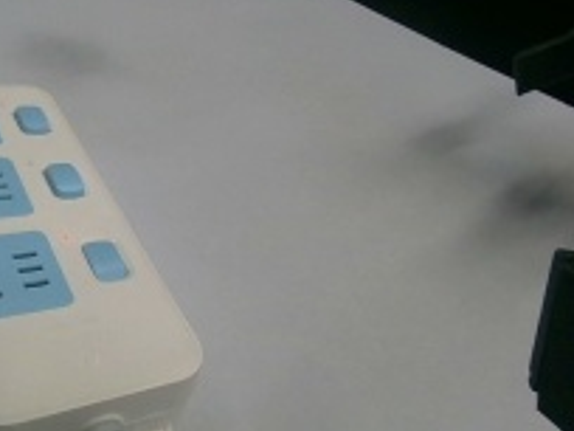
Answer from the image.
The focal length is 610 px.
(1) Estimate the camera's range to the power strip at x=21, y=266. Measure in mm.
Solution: 177mm
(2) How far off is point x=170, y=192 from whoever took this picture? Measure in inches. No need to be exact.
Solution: 11in
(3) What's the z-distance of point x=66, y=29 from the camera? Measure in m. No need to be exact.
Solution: 0.38m
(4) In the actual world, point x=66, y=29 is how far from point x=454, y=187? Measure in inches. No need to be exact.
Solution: 10in
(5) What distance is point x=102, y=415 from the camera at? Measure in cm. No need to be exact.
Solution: 16cm
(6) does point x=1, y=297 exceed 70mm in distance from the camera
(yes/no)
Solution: yes
